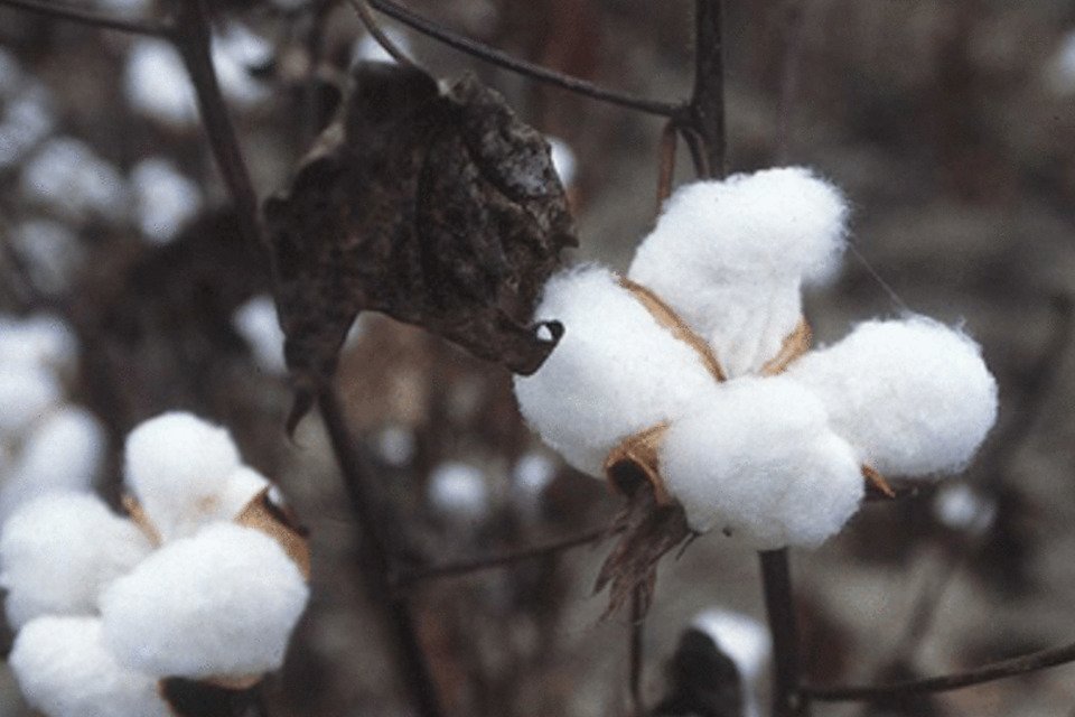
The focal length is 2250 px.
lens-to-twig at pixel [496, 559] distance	17 inches
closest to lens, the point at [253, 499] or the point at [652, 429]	The point at [652, 429]
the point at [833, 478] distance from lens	14 inches
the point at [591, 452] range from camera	14 inches
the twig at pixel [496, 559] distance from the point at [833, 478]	4 inches
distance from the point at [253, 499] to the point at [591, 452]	3 inches
